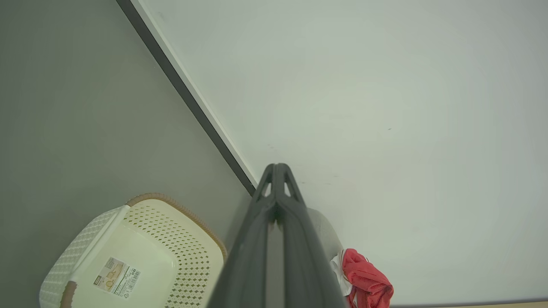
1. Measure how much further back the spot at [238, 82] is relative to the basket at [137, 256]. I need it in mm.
154 millimeters.
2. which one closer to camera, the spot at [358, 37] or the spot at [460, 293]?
The spot at [358, 37].
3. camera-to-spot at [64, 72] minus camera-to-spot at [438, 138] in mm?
-236 millimeters.
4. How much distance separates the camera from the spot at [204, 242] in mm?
477 millimeters.
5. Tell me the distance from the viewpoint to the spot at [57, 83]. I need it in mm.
382 millimeters.
